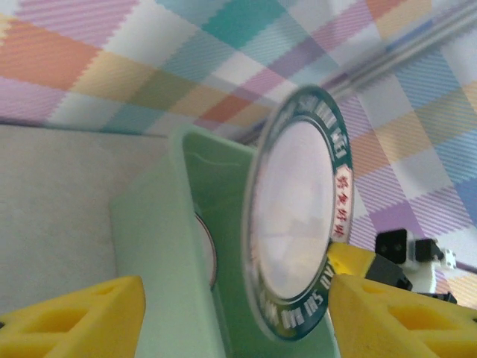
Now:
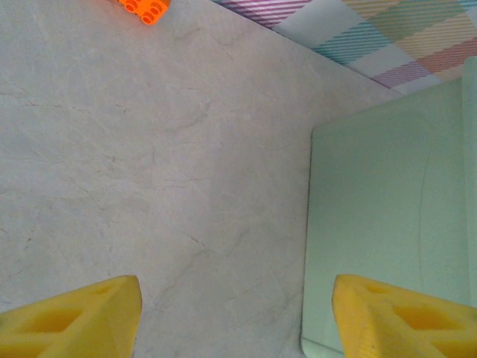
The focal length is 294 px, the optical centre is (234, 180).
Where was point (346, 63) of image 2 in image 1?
[140, 133]
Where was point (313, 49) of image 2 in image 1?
[98, 131]
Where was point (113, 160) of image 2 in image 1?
out of view
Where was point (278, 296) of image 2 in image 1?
out of view
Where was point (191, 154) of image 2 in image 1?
out of view
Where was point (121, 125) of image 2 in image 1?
out of view
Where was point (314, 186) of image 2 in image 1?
[117, 251]
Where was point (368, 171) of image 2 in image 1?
[143, 228]
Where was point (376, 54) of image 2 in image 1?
[161, 120]
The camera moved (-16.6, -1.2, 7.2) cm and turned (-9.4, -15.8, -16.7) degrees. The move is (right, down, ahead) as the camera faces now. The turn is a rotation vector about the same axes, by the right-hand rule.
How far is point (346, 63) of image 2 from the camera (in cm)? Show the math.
In image 1: (140, 133)
Lens distortion: small
With the camera's turn undone = (140, 133) rotated by (9.4, 15.8, 16.7) degrees = (245, 71)
Parallax in x = 245 - 346 = -101 px
Pixels from centre = 245 - 234 = 11 px
Depth = (focal length * move right - pixels from centre * move ahead) / parallax = (294 * (-16.6) - 11 * 7.2) / (-101) = (-4880.4 - 79.2) / (-101) = -4959.6 / (-101) = 49.1 cm
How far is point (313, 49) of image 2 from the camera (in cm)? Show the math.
In image 1: (98, 131)
Lens distortion: small
With the camera's turn undone = (98, 131) rotated by (9.4, 15.8, 16.7) degrees = (208, 61)
Parallax in x = 208 - 313 = -105 px
Pixels from centre = 208 - 234 = -26 px
Depth = (focal length * move right - pixels from centre * move ahead) / parallax = (294 * (-16.6) - (-26) * 7.2) / (-105) = (-4880.4 - (-187.2)) / (-105) = -4693.2 / (-105) = 44.7 cm
